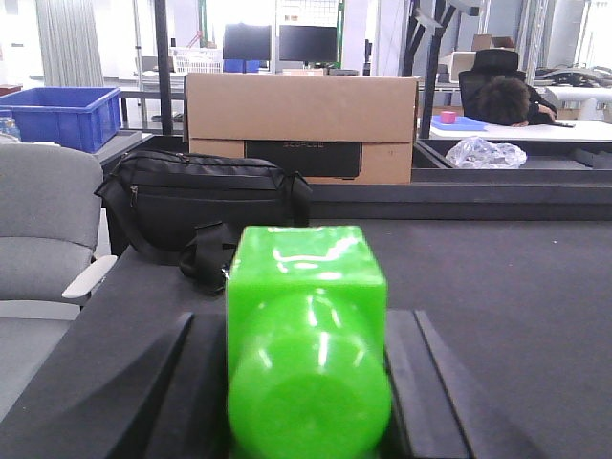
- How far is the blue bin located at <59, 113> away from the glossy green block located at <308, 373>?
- about 61.1 inches
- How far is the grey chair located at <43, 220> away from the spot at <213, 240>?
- about 27.9 inches
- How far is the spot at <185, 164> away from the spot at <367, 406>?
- about 30.1 inches
